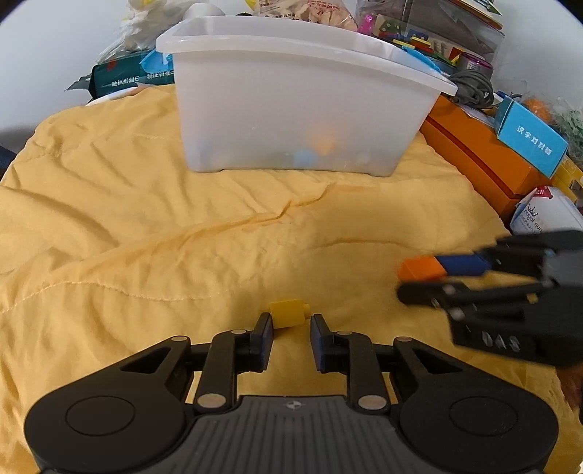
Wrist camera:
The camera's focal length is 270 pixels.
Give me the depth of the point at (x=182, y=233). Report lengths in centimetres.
18.5 centimetres
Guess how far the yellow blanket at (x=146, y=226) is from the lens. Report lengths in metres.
0.196 metres
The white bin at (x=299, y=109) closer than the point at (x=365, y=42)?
yes
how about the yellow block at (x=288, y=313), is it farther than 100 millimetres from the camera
yes
